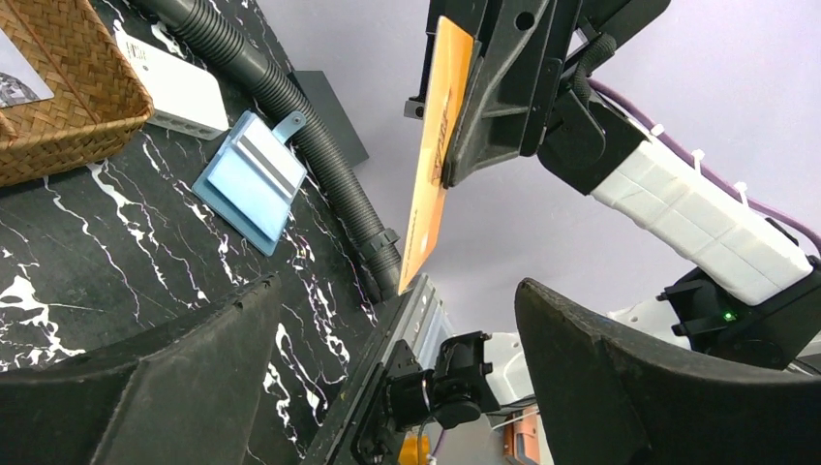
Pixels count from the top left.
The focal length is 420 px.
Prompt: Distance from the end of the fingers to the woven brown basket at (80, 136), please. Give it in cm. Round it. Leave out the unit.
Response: 23

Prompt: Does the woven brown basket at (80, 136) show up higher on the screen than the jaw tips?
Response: yes

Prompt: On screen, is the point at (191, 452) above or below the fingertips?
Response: below

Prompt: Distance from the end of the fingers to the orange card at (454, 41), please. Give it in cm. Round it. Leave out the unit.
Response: 8

